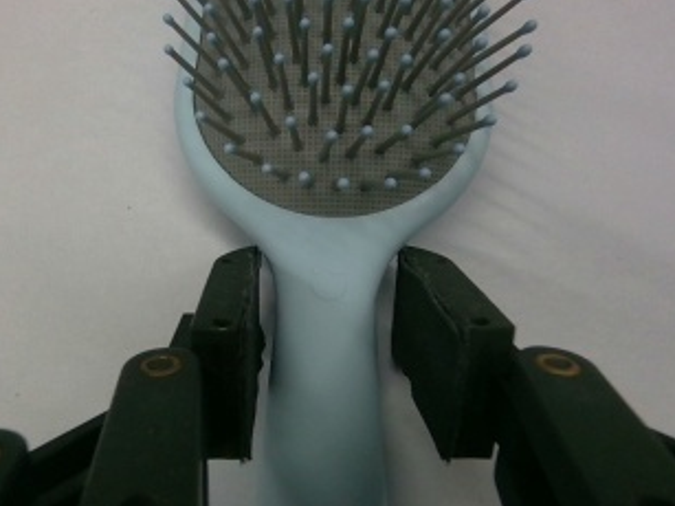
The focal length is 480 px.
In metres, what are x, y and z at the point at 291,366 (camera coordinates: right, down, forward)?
(-0.008, 0.020, 0.084)

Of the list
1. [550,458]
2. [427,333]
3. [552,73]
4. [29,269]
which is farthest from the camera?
[552,73]

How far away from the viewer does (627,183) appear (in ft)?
0.42

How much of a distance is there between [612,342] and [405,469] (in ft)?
0.18

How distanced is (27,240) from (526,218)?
0.12 meters

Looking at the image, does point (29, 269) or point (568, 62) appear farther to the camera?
point (568, 62)

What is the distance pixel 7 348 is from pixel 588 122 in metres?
0.15

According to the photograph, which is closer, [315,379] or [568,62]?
[315,379]

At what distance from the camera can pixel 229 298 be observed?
75 millimetres

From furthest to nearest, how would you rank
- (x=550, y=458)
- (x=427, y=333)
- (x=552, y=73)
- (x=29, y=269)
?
1. (x=552, y=73)
2. (x=29, y=269)
3. (x=427, y=333)
4. (x=550, y=458)

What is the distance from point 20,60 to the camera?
122 millimetres

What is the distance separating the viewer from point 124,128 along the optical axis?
0.392ft

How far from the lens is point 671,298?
4.76 inches

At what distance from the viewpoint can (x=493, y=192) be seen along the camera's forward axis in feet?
0.41

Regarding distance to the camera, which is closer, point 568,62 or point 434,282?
point 434,282

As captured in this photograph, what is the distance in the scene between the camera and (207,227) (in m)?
0.12

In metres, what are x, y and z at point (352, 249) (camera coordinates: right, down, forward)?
(0.003, -0.001, 0.089)

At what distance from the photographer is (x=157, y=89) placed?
0.12m

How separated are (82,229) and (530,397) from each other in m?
0.10

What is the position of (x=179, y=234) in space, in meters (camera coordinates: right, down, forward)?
(-0.039, -0.005, 0.114)

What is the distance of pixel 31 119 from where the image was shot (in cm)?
11.8

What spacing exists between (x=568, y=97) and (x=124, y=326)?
126mm

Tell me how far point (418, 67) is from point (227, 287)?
53mm
